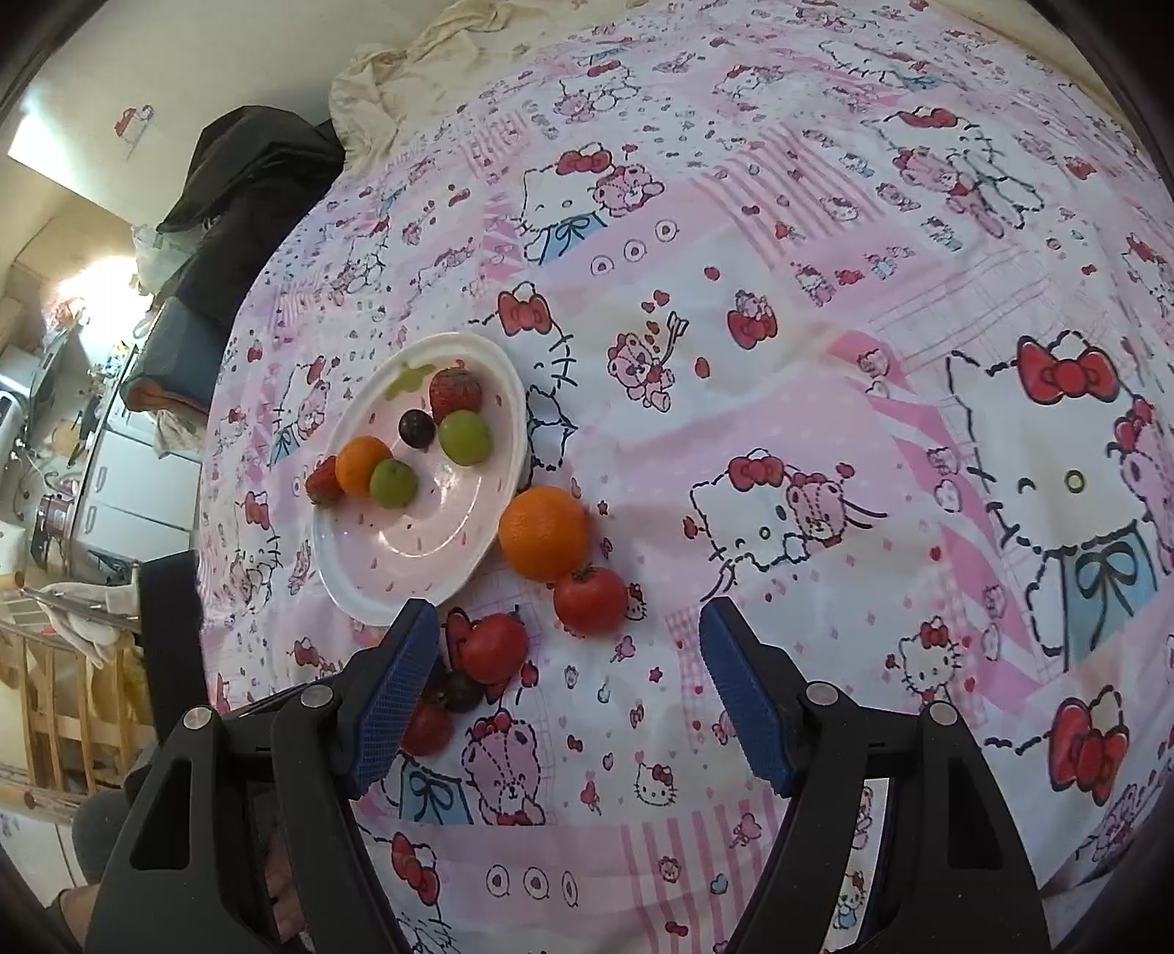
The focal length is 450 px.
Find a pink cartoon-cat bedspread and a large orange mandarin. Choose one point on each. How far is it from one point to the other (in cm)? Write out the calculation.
Pink cartoon-cat bedspread: pixel (825, 286), depth ≈ 17.1 cm
Large orange mandarin: pixel (544, 531), depth ≈ 19.5 cm
Difference across the image ≈ 17.3 cm
Depth difference = 19.5 − 17.1 = 2.4 cm
Distance = √(difference across the image² + depth difference²) = √(17.3² + 2.4²) = 17.5 cm
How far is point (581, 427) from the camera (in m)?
0.236
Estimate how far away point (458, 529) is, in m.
0.267
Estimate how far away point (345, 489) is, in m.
0.291
